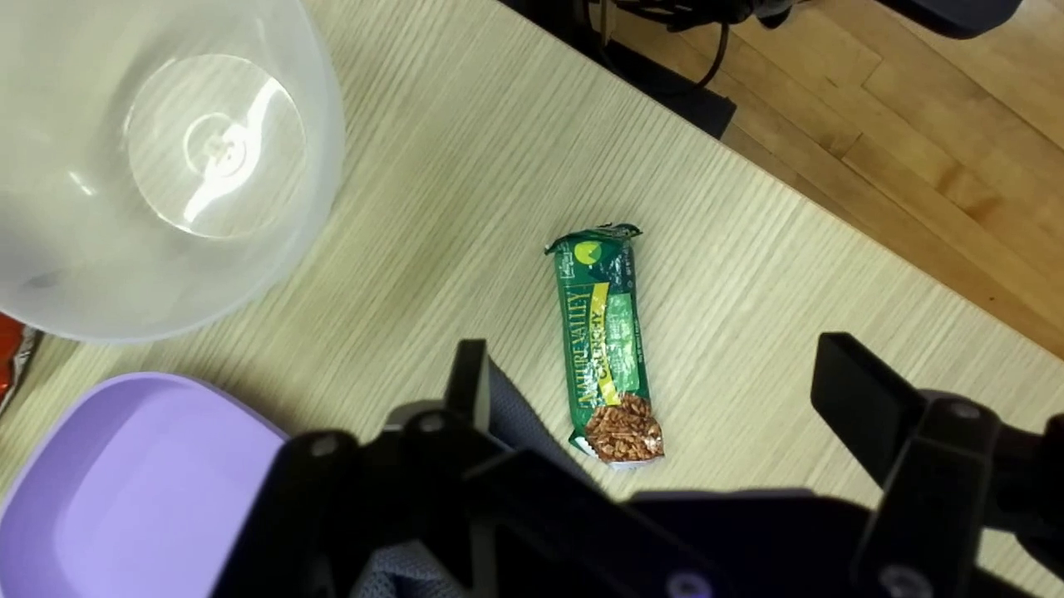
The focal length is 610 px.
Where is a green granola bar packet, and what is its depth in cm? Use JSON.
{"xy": [615, 424], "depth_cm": 33.0}
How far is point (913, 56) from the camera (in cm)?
100.5
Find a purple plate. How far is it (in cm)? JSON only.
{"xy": [130, 497], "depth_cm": 36.4}
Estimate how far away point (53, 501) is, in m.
0.364
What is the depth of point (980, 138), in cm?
101.1
